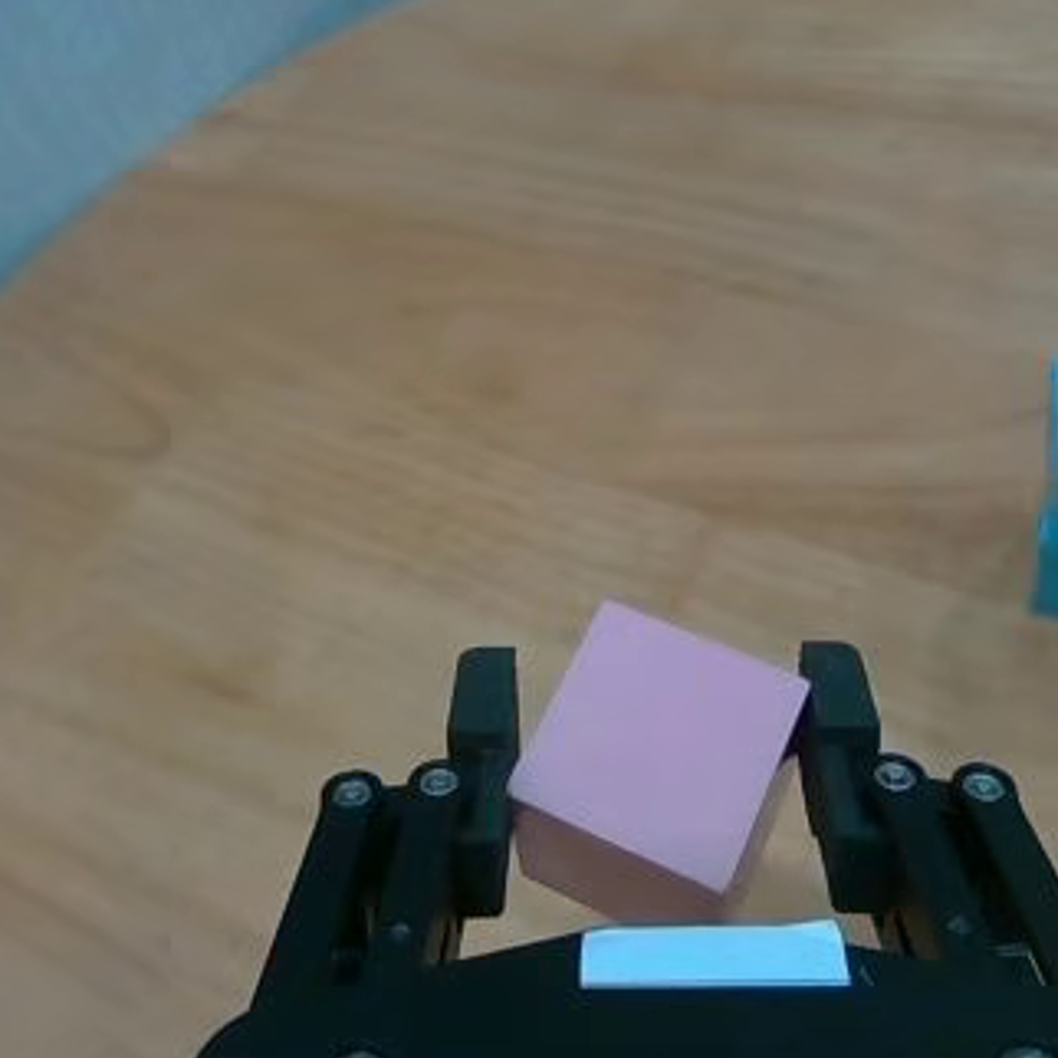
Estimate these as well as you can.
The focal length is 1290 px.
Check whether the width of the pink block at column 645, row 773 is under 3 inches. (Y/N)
Y
